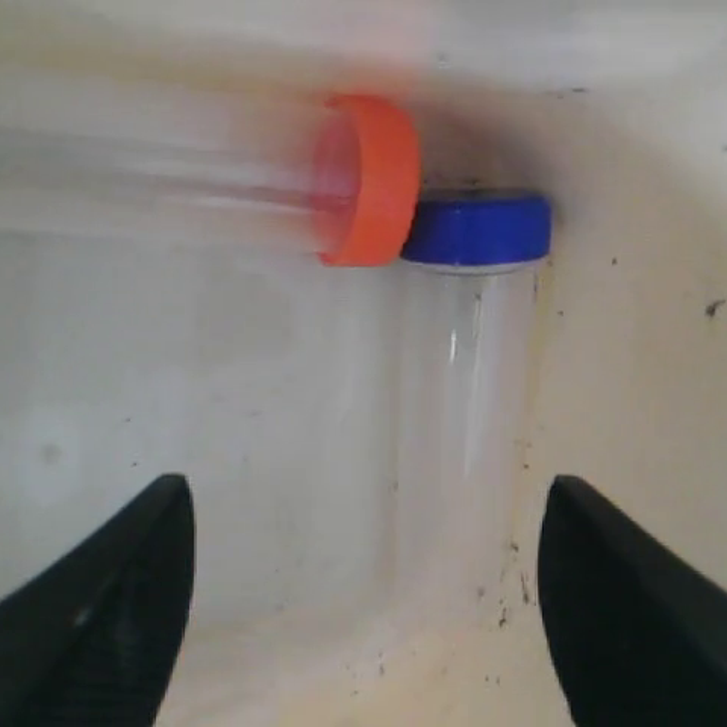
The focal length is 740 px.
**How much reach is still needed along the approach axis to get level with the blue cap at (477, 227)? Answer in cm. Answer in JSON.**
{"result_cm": 5.7}

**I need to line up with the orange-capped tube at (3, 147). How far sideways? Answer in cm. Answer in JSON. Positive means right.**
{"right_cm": -6.8}

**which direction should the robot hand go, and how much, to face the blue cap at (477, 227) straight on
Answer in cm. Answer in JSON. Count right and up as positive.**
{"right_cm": 2.3, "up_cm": 3.7}

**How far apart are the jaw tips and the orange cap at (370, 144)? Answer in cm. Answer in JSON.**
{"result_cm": 7.6}

